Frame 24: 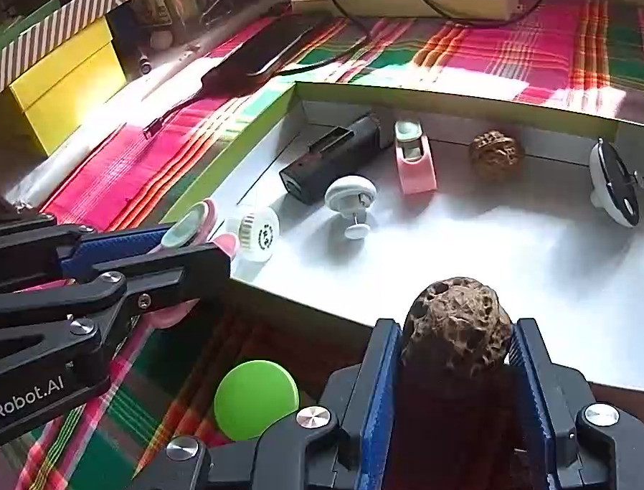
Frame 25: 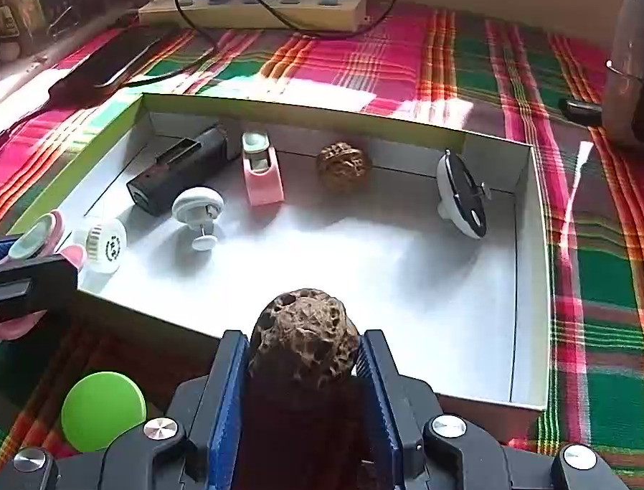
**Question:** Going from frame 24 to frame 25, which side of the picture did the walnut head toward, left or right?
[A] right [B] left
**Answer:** B

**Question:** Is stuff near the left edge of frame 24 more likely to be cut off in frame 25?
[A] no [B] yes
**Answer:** B

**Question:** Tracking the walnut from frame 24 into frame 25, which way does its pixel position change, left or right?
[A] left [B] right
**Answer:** A

